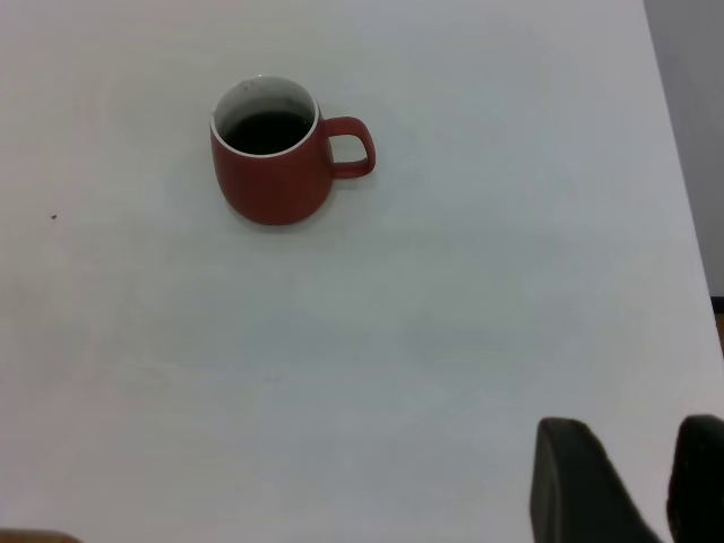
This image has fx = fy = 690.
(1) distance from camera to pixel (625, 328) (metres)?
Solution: Roughly 0.520 metres.
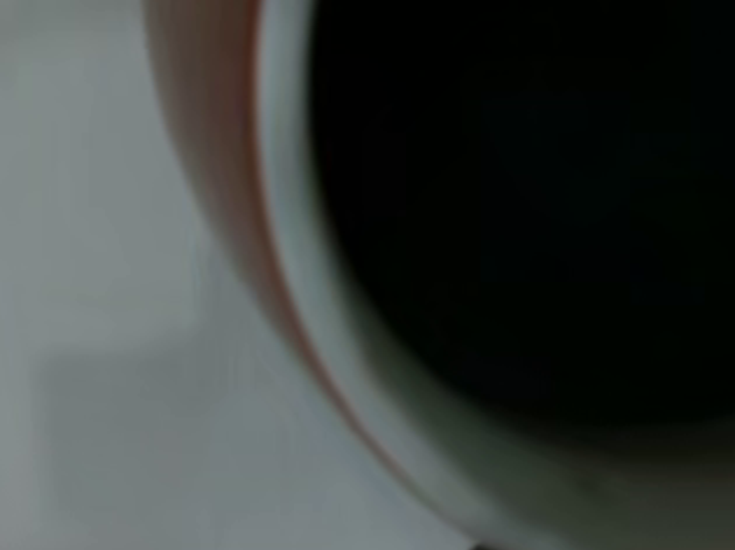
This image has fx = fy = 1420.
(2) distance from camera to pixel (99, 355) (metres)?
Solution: Roughly 0.198 metres.
